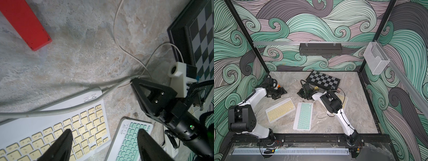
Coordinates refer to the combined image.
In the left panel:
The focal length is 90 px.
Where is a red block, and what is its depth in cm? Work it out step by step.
Position in the image: (23, 23)
Opposite edges: (13, 27), (32, 11)
Size in the image = √((32 - 13)² + (27 - 11)²) = 25 px
Actual size ≈ 2.9 cm
Depth = focal length × actual size / size in the image = 90 × 2.9 / 25 = 10.4 cm
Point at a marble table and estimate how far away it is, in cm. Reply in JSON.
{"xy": [75, 55], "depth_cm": 16.0}
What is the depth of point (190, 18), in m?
0.229
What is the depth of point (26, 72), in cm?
13.6
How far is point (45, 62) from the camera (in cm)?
14.3
